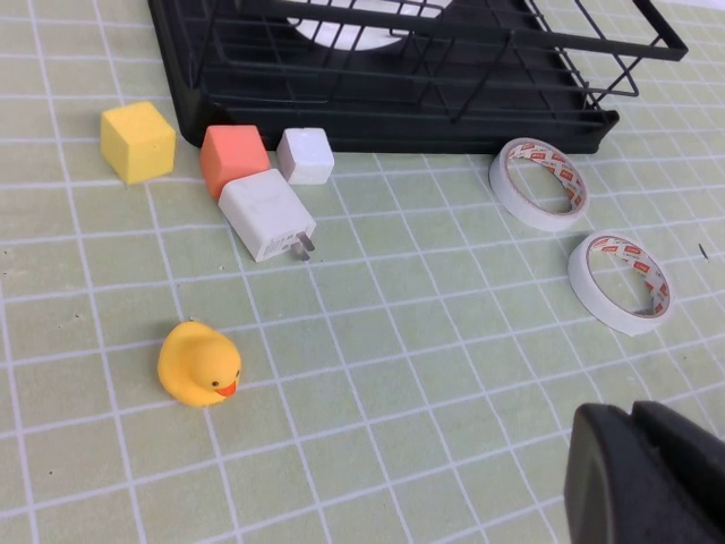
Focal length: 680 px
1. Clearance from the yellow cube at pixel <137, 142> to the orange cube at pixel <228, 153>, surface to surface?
about 0.8 inches
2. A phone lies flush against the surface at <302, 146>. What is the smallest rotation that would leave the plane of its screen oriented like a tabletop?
about 5 degrees
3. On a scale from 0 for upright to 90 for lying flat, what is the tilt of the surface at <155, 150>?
about 7 degrees
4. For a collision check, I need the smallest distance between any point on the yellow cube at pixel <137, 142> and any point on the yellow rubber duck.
about 4.7 inches
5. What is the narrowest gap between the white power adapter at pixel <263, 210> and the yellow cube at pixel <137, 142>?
about 1.5 inches
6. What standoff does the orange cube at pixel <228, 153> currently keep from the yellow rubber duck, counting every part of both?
about 4.4 inches
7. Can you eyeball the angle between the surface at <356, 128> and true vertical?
about 16 degrees
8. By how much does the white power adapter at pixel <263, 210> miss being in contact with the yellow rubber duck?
about 2.9 inches
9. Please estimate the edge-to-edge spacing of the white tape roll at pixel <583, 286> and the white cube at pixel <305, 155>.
about 8.4 inches
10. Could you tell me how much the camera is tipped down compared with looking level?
about 49 degrees
